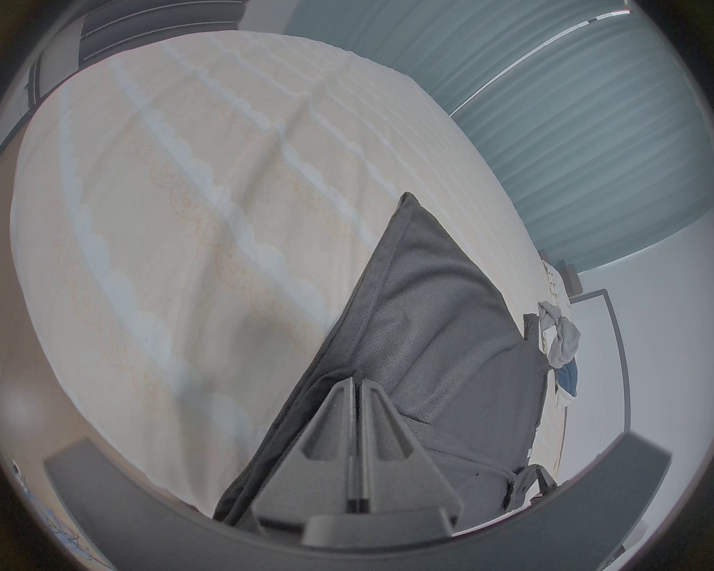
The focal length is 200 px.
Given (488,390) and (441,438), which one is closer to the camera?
(441,438)

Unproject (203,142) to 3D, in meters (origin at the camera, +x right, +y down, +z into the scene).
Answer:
(-0.108, -0.101, 0.094)

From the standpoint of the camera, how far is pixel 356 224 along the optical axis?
152 millimetres

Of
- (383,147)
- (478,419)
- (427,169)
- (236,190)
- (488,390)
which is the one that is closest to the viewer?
(236,190)

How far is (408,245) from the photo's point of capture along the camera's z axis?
17.2cm

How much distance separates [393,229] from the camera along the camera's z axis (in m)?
0.17

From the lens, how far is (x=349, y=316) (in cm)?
12.1

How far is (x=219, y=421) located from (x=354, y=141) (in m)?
0.26

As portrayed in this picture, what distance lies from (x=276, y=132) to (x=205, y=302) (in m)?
0.14

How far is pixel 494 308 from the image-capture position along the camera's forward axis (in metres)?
0.23

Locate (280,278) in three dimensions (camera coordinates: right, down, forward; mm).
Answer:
(-44, -4, 107)

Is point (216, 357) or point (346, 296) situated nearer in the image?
point (216, 357)

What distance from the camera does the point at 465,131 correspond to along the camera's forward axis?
105.6cm

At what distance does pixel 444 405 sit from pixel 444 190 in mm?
302

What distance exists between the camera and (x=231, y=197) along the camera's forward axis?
0.10m

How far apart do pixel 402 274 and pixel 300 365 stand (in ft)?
0.34

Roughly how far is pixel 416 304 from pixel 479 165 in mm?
797

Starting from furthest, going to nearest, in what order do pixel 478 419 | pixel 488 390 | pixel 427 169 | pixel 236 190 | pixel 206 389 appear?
pixel 427 169, pixel 488 390, pixel 478 419, pixel 236 190, pixel 206 389

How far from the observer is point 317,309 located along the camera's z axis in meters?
0.12

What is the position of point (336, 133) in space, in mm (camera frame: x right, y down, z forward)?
(-21, -161, 175)

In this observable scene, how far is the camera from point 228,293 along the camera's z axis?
89 mm

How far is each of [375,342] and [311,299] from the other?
49 millimetres

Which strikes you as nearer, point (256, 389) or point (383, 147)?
point (256, 389)
